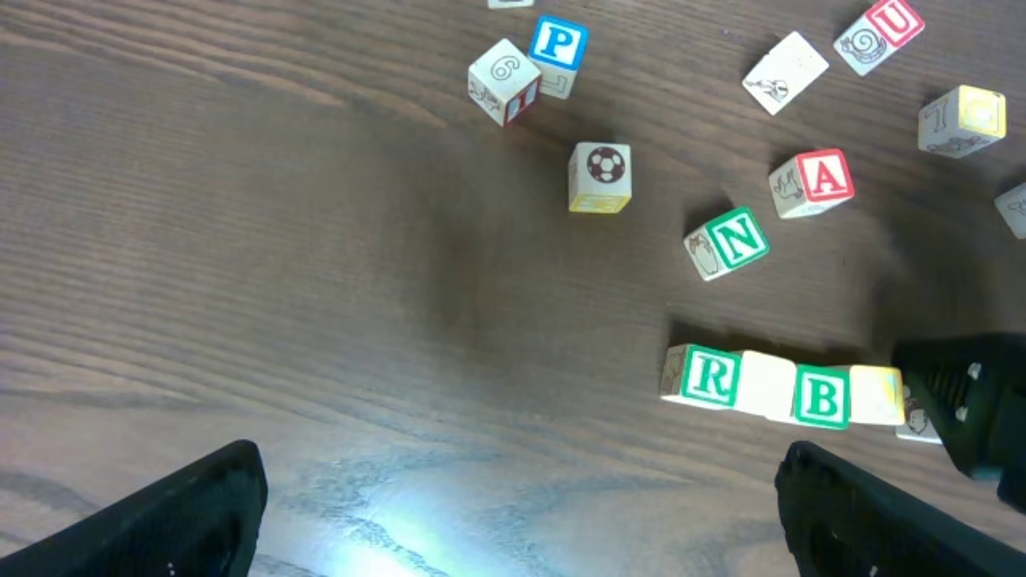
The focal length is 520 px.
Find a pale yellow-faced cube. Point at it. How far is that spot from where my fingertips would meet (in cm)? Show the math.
Where the fingertips would meet: pixel (511, 473), depth ≈ 9.5 cm
Pale yellow-faced cube: pixel (600, 161), depth ≈ 28.3 cm
Forward = object depth - fingertip depth = 28.3 - 9.5 = 18.8 cm
Right of the fingertips ≈ 4.6 cm
Down from the fingertips ≈ -10.3 cm
Distance = √(forward² + right² + down²) = √(18.8² + 4.6² + (-10.3)²) = 21.9 cm
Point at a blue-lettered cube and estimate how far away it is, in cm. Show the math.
Pixel: (561, 37)
Opposite edges: (531, 50), (578, 64)
Size in the image = √((578 - 531)² + (64 - 50)²) = 49 px
Real size ≈ 2.8 cm
Distance from the camera = focal length × real size / size in the image = 520 × 2.8 / 49 = 29.7 cm
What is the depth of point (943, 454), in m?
0.302
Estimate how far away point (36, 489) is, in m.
0.258
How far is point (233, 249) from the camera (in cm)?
28.8
